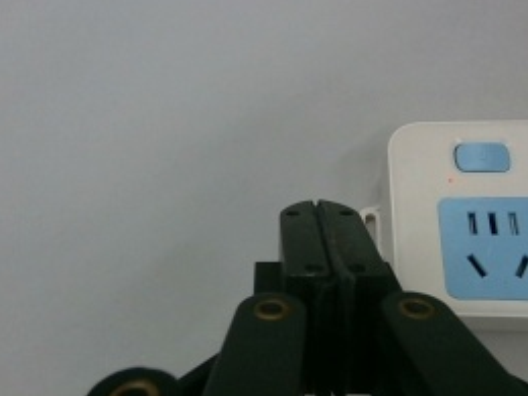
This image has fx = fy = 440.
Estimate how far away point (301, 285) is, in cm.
8.1
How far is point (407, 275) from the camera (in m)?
0.141
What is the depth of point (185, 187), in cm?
19.6
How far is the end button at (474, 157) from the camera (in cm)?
15.2
